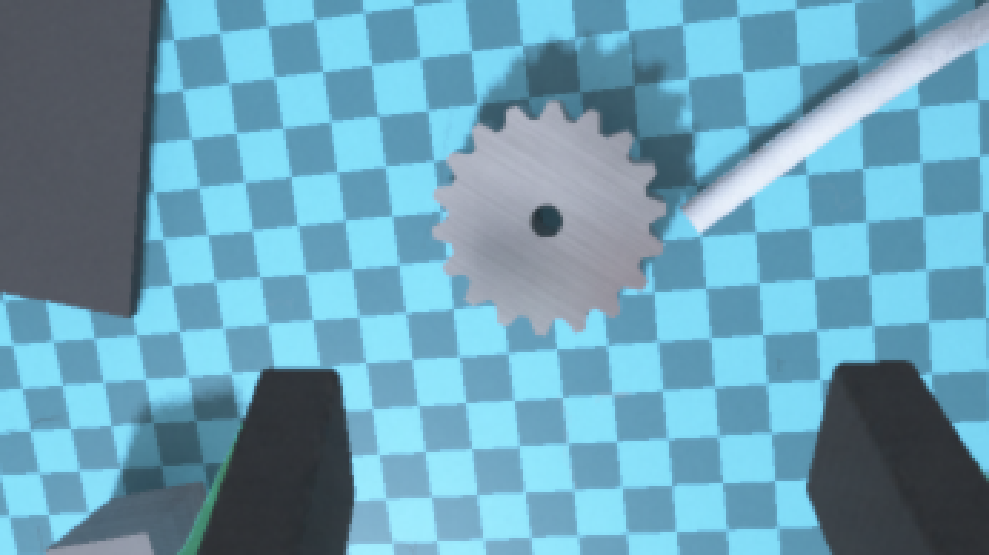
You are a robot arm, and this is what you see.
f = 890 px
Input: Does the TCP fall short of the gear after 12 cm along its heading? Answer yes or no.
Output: no
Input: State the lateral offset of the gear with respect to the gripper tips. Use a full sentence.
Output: The side-to-side move that centers the gripper on the gear is 0.4 cm to the left.
